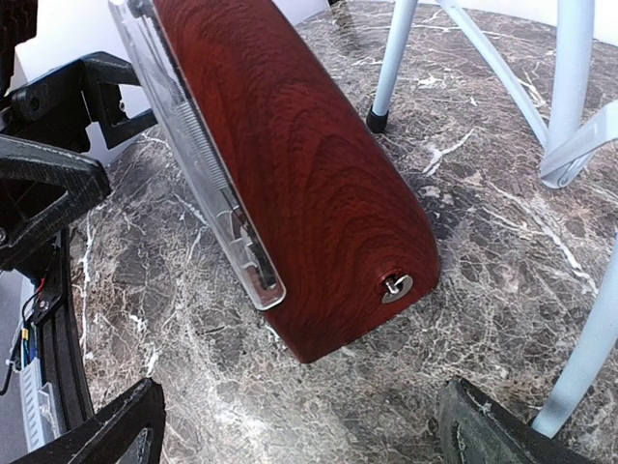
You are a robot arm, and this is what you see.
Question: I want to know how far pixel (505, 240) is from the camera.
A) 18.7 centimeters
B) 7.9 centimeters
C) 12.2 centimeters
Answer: A

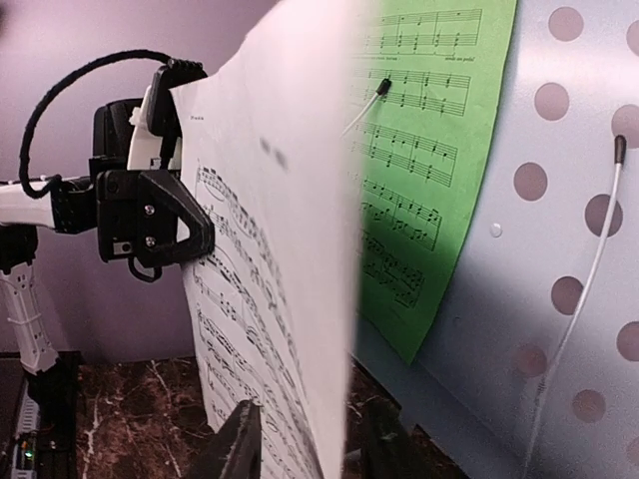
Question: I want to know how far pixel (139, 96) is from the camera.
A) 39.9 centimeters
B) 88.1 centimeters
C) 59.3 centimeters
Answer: C

